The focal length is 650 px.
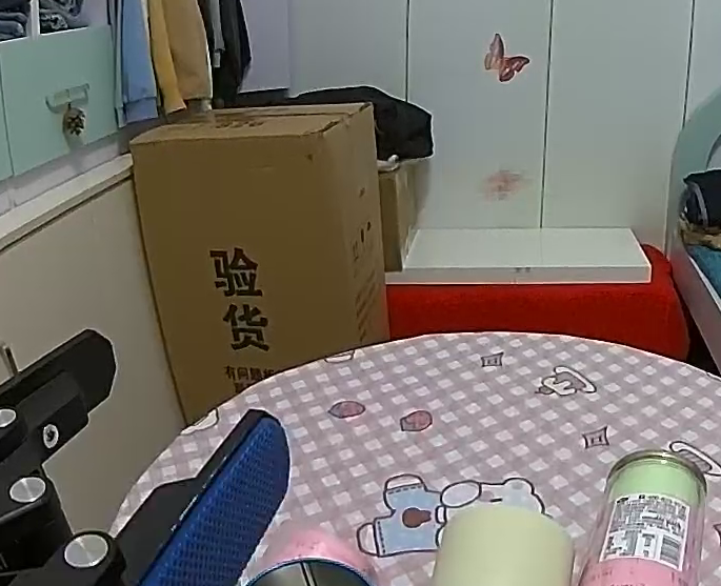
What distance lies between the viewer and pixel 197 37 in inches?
55.33

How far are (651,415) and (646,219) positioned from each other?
1418mm

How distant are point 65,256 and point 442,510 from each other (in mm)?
901

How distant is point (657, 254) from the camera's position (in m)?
1.744

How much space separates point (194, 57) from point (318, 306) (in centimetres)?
65.3

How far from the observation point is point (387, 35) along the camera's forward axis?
1.705m

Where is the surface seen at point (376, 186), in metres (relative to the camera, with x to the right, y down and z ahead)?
(0.033, -0.237, 1.454)

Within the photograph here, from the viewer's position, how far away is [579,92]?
1654 mm

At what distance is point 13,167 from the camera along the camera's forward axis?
1.057 m

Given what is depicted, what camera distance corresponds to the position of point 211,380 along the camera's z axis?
142.3 centimetres

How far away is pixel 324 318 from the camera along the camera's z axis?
1.287 m

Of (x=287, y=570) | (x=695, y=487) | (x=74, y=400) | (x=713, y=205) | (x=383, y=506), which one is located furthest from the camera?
(x=713, y=205)

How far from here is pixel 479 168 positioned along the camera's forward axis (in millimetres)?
1807

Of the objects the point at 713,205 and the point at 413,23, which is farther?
the point at 413,23

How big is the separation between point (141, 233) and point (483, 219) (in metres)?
1.003

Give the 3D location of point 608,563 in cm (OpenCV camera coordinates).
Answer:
(12.2, 14.6, 30.4)

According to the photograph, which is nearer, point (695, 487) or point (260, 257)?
point (695, 487)

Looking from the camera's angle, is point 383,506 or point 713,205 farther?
point 713,205

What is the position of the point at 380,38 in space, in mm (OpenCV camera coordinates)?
(32, -699, 1712)

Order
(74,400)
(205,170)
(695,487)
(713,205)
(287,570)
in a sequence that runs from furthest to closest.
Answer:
(713,205) → (205,170) → (695,487) → (287,570) → (74,400)

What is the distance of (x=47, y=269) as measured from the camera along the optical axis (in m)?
1.046

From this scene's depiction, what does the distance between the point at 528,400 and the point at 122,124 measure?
1.139 meters

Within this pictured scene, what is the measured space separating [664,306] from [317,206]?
898 mm
